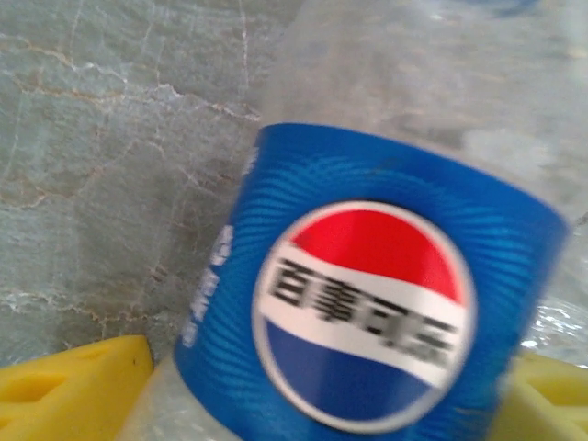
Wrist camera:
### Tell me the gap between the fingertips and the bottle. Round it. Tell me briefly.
Close to 6 centimetres.

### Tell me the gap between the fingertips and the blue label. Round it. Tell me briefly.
Close to 5 centimetres.

